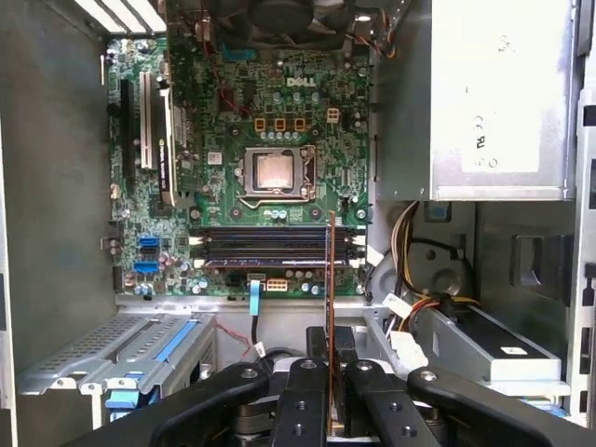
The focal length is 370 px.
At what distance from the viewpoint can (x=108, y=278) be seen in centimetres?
35.1

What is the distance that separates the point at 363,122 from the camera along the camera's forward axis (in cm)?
34.4

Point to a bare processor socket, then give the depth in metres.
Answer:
(276, 174), 0.343 metres

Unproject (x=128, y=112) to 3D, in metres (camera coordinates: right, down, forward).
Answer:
(-0.156, -0.106, 0.336)

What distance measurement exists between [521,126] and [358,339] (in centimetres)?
24.7

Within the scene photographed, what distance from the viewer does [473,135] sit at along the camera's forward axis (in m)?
0.203

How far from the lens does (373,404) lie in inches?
3.61

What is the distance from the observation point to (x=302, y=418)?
84 millimetres

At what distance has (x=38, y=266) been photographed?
257 mm

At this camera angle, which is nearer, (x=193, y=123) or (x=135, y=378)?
(x=135, y=378)

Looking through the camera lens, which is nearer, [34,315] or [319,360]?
[319,360]

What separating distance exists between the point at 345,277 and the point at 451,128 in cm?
18.8

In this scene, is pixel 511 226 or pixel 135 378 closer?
pixel 135 378

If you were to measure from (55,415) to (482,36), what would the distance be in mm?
376

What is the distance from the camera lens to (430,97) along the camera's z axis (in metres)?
0.204

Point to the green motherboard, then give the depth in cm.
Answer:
(223, 121), 34.6 cm

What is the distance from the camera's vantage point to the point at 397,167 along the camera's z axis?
27.9cm

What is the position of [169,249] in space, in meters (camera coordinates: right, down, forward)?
(-0.125, 0.021, 0.355)

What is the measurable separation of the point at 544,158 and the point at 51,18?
351 mm
